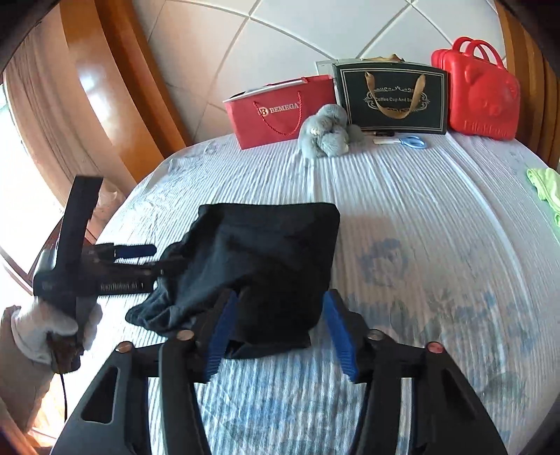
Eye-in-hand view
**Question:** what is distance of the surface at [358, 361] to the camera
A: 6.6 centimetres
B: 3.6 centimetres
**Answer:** A

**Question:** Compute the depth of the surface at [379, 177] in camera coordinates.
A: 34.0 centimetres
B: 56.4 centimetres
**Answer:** A

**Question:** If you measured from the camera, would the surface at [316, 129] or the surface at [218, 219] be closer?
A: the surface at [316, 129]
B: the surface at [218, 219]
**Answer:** B

